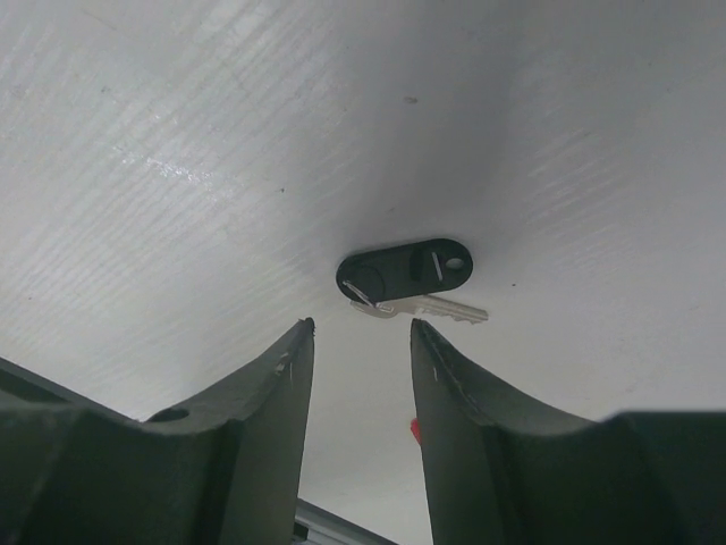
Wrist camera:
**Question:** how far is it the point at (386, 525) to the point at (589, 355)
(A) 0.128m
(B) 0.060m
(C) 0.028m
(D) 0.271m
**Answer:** (D) 0.271m

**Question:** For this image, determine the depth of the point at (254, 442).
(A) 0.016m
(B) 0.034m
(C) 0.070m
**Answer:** (C) 0.070m

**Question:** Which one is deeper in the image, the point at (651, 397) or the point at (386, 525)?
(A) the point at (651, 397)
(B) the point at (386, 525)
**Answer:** (B) the point at (386, 525)

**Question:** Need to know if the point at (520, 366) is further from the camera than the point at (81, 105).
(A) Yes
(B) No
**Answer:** (A) Yes

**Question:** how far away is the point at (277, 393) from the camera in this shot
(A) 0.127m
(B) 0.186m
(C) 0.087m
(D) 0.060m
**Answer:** (C) 0.087m

